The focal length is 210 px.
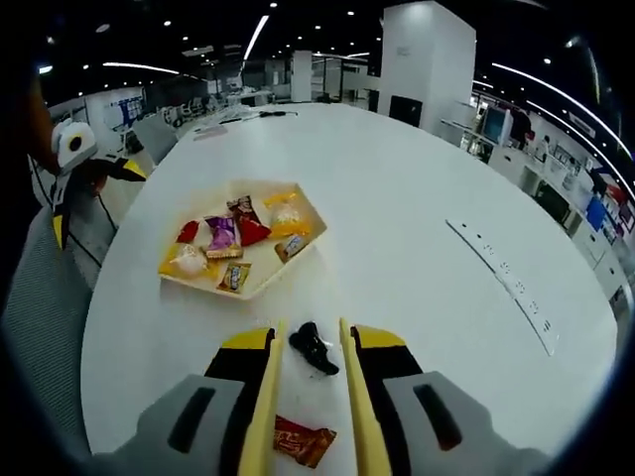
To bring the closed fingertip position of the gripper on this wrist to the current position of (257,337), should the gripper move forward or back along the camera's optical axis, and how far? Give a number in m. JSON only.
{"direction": "back", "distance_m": 0.038}

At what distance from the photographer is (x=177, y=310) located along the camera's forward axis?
0.177 meters

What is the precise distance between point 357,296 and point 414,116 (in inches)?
109.02

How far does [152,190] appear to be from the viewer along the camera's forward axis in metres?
0.375

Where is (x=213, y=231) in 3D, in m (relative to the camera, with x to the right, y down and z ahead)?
(-0.133, -0.010, 0.254)

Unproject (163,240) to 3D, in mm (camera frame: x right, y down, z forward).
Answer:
(-227, 3, 255)

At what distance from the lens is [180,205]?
322 millimetres

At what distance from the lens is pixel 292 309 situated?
190mm

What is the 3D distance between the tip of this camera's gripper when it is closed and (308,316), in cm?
6.2

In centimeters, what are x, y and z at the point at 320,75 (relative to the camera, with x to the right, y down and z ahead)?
(19.5, -491.4, 491.1)

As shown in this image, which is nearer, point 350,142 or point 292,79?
point 350,142

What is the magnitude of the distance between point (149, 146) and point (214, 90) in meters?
5.795

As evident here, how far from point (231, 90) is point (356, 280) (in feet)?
22.935

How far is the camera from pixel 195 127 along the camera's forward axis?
3.055ft

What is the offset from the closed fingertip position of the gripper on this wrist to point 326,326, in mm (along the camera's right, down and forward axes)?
(0, 24, 50)

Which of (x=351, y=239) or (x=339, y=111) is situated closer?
(x=351, y=239)

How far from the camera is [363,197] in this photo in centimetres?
34.1

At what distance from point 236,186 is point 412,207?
29.1 cm

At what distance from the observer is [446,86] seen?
1781 millimetres

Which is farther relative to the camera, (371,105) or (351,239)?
(371,105)

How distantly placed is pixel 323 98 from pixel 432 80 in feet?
14.693

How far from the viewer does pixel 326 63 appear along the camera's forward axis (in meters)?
4.605

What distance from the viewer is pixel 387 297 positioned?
200 millimetres

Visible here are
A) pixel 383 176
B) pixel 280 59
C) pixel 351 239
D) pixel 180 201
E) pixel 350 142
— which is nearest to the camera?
pixel 351 239

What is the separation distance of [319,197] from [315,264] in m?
0.141

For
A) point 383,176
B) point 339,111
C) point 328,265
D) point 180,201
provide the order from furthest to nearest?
point 339,111
point 383,176
point 180,201
point 328,265

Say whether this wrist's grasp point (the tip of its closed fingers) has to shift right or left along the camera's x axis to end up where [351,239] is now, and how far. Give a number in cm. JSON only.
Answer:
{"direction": "right", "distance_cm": 3.6}
